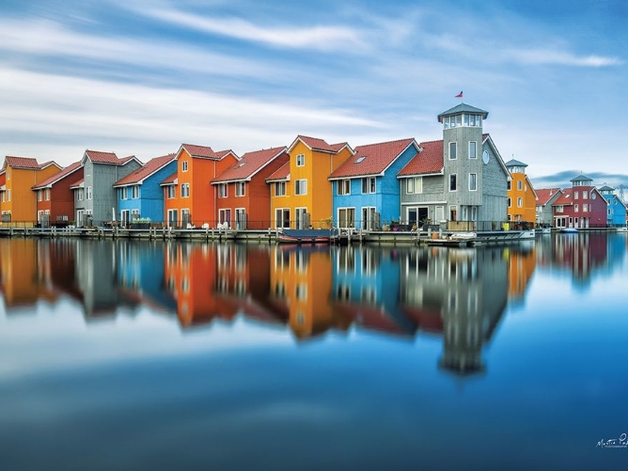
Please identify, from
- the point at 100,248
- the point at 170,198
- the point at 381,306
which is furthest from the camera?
the point at 170,198

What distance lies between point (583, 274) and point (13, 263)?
25621 mm

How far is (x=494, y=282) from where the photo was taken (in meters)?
19.0

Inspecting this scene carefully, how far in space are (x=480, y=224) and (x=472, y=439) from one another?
41884 mm

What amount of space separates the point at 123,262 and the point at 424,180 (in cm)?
2786

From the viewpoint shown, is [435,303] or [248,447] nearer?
[248,447]

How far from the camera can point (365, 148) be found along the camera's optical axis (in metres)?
53.3

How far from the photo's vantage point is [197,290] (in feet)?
54.4

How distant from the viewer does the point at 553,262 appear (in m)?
28.9

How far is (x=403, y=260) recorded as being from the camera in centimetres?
2788

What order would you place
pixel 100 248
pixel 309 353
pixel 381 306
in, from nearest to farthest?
pixel 309 353 < pixel 381 306 < pixel 100 248

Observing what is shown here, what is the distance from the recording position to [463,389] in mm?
7377

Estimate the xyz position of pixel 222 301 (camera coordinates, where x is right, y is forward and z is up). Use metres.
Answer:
(-2.37, 14.63, -1.70)

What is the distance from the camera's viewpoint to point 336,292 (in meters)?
16.2

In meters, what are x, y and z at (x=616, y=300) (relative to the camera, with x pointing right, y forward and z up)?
(8.42, 15.84, -1.81)

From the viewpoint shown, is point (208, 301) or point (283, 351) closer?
point (283, 351)

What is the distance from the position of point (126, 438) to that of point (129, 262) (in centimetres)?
2241

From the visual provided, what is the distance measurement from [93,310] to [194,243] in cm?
3468

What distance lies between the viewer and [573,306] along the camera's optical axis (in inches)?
577

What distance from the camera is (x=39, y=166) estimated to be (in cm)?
7706

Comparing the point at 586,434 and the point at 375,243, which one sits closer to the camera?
the point at 586,434

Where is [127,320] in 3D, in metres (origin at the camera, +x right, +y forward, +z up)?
(-4.02, 12.19, -1.82)

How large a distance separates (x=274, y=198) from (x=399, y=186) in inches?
492
